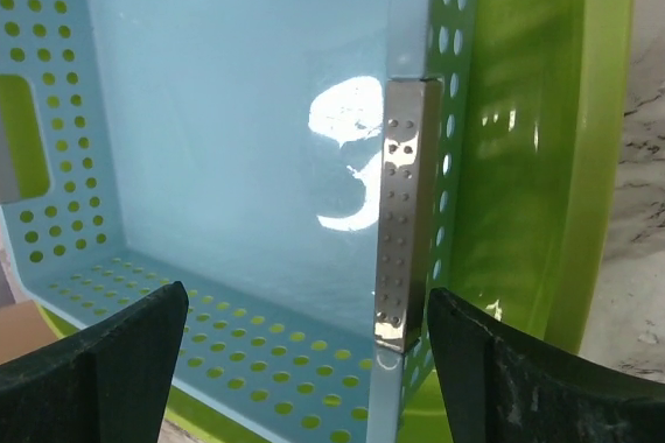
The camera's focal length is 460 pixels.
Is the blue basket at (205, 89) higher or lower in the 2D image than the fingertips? The blue basket at (205, 89) is higher in the 2D image.
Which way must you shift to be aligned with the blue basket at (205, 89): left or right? I'd say left.
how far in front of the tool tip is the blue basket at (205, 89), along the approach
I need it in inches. It's 6.3 in.
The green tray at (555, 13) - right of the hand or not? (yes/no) Yes
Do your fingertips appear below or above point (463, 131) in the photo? The fingertips appear below point (463, 131) in the photo.
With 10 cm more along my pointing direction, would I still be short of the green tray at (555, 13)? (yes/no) No
